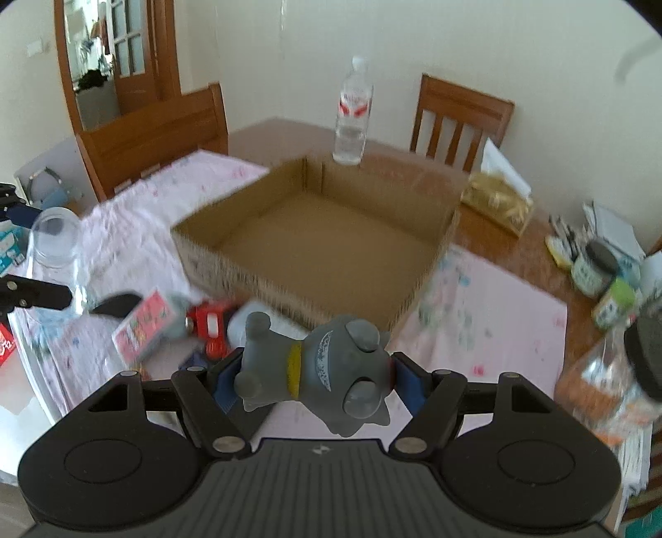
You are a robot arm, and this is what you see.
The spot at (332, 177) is 50 mm above the work surface.
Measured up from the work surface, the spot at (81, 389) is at 0 mm.
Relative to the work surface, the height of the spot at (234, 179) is 0 mm.
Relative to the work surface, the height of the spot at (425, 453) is 208 mm.
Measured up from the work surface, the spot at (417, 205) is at 56 mm.
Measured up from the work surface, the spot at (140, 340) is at 19 mm.
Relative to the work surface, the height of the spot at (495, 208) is 26 mm.
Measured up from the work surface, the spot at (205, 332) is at 33 mm.
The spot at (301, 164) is 58 mm above the work surface.
